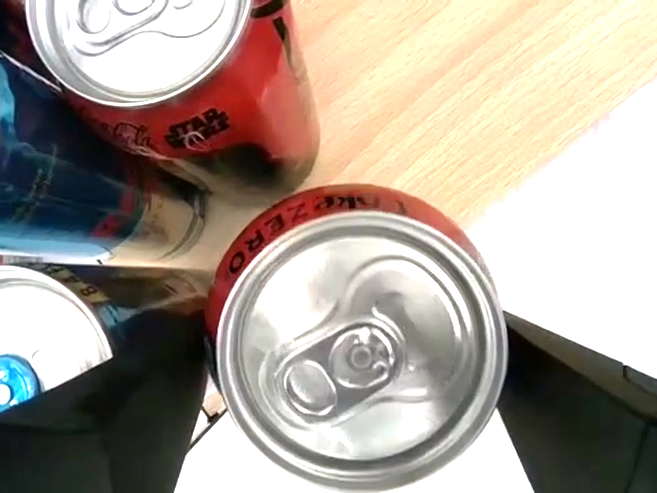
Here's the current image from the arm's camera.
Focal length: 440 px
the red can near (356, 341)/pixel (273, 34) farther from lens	Pixel (273, 34).
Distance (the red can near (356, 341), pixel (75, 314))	54 millimeters.
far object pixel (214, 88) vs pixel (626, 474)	Pixel (214, 88).
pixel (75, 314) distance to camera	82 millimeters.
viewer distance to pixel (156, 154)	112 millimeters.
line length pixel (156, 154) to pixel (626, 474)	114 millimeters.
